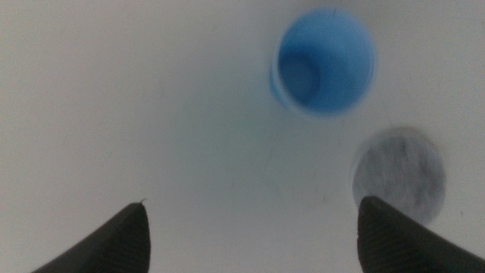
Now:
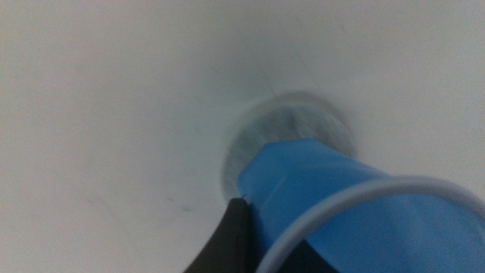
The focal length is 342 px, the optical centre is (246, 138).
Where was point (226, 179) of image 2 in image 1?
[353, 182]
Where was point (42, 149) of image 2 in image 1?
[243, 144]
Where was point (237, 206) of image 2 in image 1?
on the gripper
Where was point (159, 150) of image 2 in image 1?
[313, 156]
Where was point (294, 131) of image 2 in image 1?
[403, 156]
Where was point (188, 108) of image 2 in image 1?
[335, 130]
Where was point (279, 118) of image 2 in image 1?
[393, 146]
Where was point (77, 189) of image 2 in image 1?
[259, 174]
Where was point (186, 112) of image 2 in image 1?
[334, 133]
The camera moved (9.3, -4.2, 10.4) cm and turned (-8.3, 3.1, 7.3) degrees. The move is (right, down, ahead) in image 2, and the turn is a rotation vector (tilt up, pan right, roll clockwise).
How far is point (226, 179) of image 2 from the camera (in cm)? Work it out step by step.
In image 1: (353, 182)
Lens distortion: small
With the camera's turn undone = (353, 182) rotated by (8.3, -3.1, -7.3) degrees = (334, 120)
Parallax in x = 334 - 226 = 108 px
Pixels from centre = 334 - 246 = 88 px
Depth = (focal length · move right - pixels from centre · move ahead) / parallax = (342 · 9.3 - 88 · 10.4) / 108 = (3180.6 - 915.2) / 108 = 2265.4 / 108 = 21.0 cm
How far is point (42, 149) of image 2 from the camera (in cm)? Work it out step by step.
In image 1: (243, 144)
Lens distortion: small
With the camera's turn undone = (243, 144) rotated by (8.3, -3.1, -7.3) degrees = (222, 96)
Parallax in x = 222 - 42 = 180 px
Pixels from centre = 222 - 246 = -24 px
Depth = (focal length · move right - pixels from centre · move ahead) / parallax = (342 · 9.3 - (-24) · 10.4) / 180 = (3180.6 - (-249.6)) / 180 = 3430.2 / 180 = 19.1 cm
